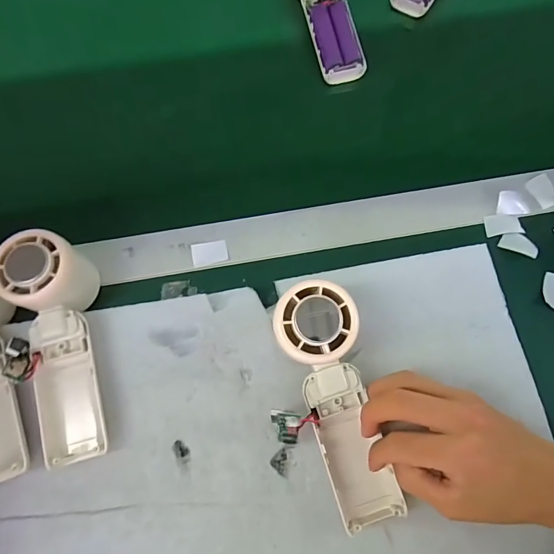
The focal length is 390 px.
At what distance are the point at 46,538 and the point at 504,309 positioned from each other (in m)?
0.37

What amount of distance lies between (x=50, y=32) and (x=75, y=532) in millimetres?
559

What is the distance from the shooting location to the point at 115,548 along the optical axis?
0.26 meters

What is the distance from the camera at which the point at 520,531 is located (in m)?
0.25

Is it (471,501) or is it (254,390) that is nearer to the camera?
(471,501)

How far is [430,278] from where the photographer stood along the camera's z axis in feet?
1.04

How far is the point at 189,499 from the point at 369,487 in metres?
0.13

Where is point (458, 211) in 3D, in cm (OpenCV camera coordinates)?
(15.9, -5.6, 34.5)

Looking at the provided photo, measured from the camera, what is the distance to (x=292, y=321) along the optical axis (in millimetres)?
255

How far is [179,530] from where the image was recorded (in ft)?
0.87

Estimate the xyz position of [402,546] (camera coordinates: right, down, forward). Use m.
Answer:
(0.085, 0.184, 0.258)

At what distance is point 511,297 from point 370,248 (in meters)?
0.12

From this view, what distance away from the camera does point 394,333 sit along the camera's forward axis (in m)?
0.30

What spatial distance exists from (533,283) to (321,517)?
0.809ft

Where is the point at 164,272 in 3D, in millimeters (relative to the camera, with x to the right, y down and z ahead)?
(-96, -2, 338)

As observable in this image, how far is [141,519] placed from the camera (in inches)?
10.47

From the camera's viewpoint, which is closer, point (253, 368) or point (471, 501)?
point (471, 501)

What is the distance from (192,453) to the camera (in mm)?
283

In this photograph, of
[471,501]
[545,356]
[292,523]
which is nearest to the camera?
[471,501]

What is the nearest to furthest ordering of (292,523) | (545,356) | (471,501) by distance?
(471,501), (292,523), (545,356)

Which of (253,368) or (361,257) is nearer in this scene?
(253,368)

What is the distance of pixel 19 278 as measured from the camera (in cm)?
28.0

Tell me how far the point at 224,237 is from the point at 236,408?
14.4 cm
